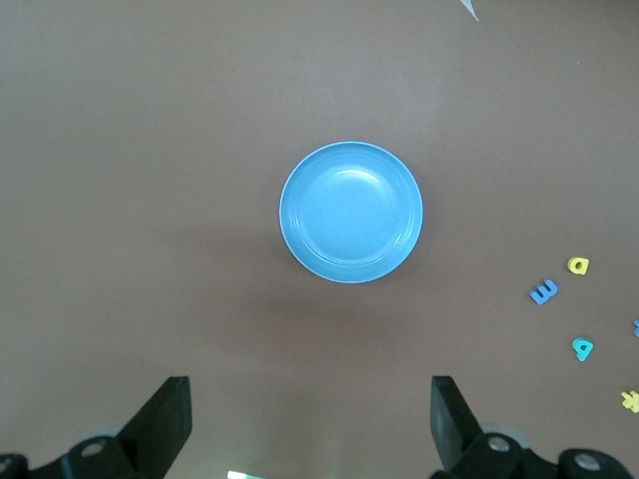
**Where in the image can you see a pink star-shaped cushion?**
I don't see the pink star-shaped cushion anywhere in the frame.

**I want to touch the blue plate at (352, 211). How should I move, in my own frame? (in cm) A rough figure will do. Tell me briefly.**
The move is 3 centimeters to the right, 5 centimeters up and 42 centimeters forward.

